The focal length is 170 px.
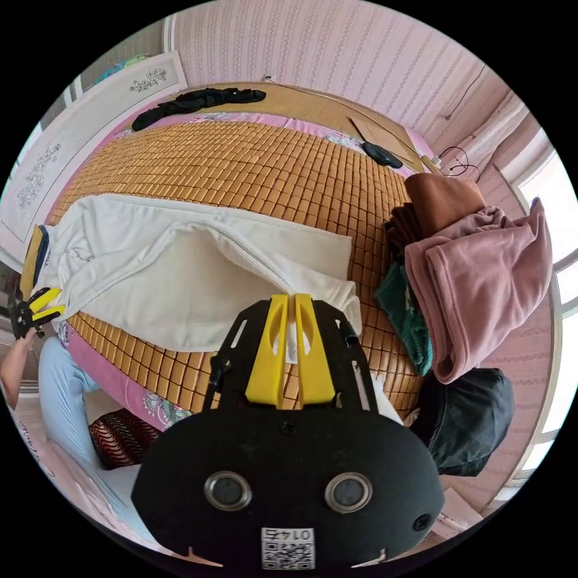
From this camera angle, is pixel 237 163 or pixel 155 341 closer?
pixel 155 341

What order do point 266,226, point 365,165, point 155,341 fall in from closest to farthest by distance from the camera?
point 155,341
point 266,226
point 365,165

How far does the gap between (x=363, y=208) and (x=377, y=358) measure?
1.313 ft

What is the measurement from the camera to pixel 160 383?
0.247 m

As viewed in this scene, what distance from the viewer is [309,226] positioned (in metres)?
0.365

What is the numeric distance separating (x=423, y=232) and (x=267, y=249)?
30.5 cm

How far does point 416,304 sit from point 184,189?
24.93 inches

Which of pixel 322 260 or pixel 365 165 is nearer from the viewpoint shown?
pixel 322 260

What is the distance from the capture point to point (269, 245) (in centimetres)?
34.3

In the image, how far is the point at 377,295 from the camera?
33.7cm

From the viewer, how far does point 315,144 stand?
1.559ft

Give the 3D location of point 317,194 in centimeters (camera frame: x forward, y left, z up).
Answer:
(40.8, -7.2, 27.7)

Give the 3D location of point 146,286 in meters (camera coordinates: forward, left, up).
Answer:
(0.273, 0.299, 0.021)

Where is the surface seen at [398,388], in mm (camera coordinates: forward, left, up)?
(323, -258, -222)

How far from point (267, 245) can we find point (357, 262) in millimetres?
214

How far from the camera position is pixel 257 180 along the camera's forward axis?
0.389 m

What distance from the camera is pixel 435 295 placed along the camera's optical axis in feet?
0.709

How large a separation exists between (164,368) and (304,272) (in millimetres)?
338

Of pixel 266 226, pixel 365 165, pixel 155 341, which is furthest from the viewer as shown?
pixel 365 165

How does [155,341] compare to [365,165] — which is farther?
[365,165]

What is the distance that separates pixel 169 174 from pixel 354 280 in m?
0.618

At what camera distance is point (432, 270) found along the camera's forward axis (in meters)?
0.199

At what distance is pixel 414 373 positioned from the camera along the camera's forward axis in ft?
1.106
